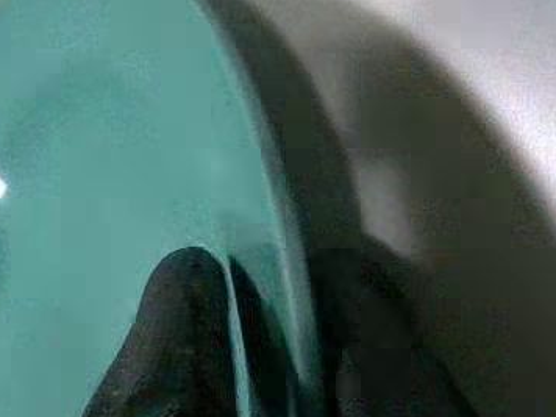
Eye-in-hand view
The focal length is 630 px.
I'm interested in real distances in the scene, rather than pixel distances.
The distance of point x=71, y=338 from point x=66, y=235 is about 2.7 cm.
In camera coordinates, point x=71, y=338 has a depth of 15.6 cm.
Point x=314, y=60 is at a depth of 11.7 cm.
The photo places point x=213, y=317 at a depth of 7.6 cm.
The photo places point x=336, y=288 at a depth of 8.0 cm.
